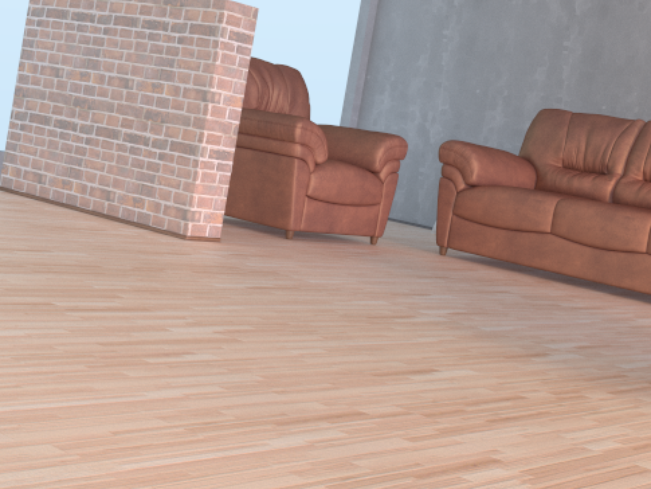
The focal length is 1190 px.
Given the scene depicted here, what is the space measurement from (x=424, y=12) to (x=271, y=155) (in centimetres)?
336

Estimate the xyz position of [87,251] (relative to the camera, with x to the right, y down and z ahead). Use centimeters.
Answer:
(-84, 2, 429)

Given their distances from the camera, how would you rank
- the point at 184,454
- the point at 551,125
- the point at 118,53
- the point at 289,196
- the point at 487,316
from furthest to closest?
the point at 551,125 > the point at 289,196 > the point at 118,53 > the point at 487,316 > the point at 184,454

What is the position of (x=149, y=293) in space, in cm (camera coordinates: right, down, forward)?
(-52, 14, 357)

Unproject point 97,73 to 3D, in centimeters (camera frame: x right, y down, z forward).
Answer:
(-107, -81, 569)

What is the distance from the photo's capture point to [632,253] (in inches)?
233

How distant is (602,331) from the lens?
4461mm

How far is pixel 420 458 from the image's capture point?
2.17m

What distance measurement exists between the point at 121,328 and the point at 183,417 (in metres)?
0.80

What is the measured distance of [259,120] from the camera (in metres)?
6.08

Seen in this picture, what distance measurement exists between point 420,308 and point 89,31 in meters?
2.43

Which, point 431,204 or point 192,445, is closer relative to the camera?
point 192,445

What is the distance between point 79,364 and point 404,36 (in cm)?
696

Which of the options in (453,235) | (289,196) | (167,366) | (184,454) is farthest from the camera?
(453,235)

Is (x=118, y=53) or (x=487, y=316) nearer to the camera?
(x=487, y=316)

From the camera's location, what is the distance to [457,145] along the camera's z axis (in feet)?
21.8

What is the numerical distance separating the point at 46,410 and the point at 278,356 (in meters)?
0.90

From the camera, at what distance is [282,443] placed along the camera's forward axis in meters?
2.12

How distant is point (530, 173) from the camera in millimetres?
7003

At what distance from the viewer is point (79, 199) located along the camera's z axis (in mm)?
5724

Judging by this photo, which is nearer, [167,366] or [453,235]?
[167,366]

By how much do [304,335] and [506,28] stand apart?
5687 mm

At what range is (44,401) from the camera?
216 centimetres
